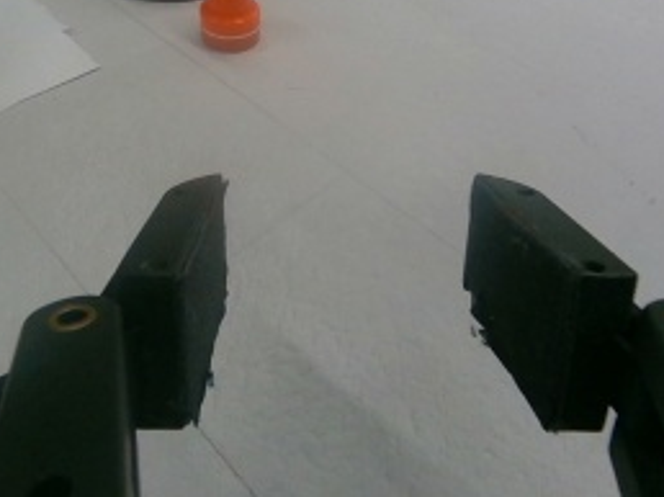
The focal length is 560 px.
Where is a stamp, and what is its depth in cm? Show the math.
Location: (227, 1)
Opposite edges: (204, 0), (253, 0)
Span in the image = 253 - 204 = 49 px
Real span ≈ 2.0 cm
Depth = focal length × real span / span in the image = 560 × 2.0 / 49 = 22.9 cm
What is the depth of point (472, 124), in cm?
21.7
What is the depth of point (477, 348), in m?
0.154
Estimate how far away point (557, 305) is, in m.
0.073
